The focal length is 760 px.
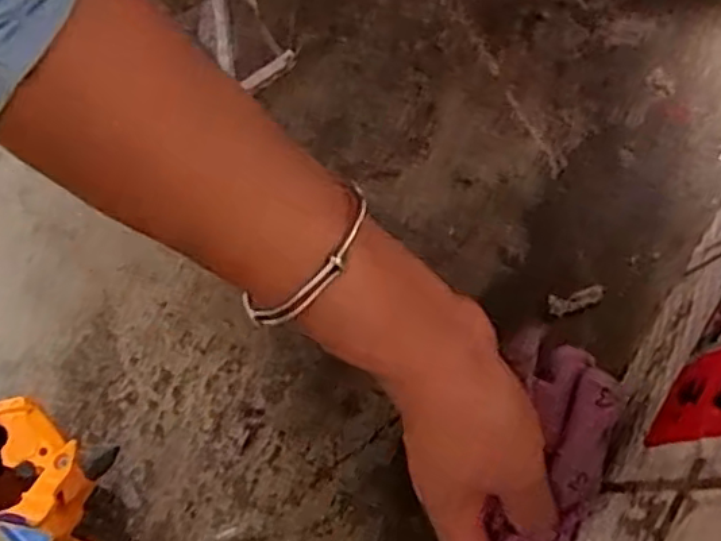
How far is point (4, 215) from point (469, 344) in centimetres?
29.0

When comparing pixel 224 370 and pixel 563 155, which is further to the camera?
pixel 563 155

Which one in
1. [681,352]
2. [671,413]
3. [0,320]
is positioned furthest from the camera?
[0,320]

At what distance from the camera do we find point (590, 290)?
44.1 centimetres

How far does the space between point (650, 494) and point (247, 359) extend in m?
0.211

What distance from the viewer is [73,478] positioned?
13.58 inches

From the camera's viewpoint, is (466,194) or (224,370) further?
(466,194)

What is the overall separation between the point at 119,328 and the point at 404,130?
0.207 metres

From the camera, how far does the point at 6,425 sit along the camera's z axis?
34.9 centimetres

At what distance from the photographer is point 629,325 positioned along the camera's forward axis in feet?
1.433

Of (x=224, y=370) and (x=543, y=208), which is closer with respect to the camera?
(x=224, y=370)

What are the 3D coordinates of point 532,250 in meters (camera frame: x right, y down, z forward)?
(0.099, -0.012, 0.450)

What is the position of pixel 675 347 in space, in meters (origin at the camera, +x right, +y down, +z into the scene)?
(0.150, 0.037, 0.376)

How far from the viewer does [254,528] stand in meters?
0.389

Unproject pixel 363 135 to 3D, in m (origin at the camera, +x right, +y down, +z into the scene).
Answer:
(0.002, -0.082, 0.467)

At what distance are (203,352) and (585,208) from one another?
23.8 centimetres

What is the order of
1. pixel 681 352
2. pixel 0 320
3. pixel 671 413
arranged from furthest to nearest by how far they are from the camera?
pixel 0 320 → pixel 681 352 → pixel 671 413

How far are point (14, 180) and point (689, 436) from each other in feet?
1.241

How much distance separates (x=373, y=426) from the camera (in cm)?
41.0

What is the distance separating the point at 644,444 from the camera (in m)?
0.329

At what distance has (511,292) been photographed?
0.441 metres

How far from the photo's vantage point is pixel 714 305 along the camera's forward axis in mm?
364

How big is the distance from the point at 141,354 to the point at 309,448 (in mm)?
106
